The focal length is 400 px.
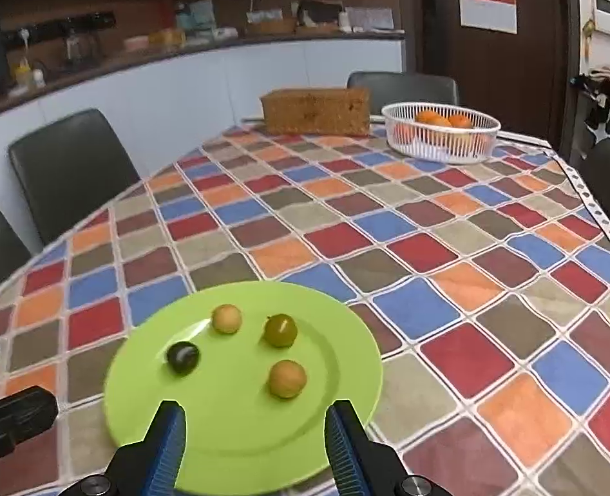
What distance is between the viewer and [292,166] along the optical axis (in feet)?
2.430

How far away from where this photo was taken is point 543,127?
1991 millimetres

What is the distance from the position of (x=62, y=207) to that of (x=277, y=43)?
1365 mm

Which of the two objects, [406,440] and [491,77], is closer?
[406,440]

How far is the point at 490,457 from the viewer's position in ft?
0.759

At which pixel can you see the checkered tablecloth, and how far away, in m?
[475,310], 0.368 m

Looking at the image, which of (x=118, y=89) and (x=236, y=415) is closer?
(x=236, y=415)

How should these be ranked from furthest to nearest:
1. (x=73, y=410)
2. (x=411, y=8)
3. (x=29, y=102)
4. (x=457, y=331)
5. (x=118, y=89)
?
1. (x=411, y=8)
2. (x=118, y=89)
3. (x=29, y=102)
4. (x=457, y=331)
5. (x=73, y=410)

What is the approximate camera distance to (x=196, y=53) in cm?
164.3

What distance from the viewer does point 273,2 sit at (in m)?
1.924

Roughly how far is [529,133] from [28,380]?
252.1cm

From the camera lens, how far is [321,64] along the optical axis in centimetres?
181.9

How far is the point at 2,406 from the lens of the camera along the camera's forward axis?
3.76 inches

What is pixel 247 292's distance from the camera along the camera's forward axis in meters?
0.379

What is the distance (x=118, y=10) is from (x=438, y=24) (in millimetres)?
1698

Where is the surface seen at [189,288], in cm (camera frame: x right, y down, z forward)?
(-12.7, 4.3, 42.2)

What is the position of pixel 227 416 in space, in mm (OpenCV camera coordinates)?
(-56, 124, 270)

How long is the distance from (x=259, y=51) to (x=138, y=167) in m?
0.939
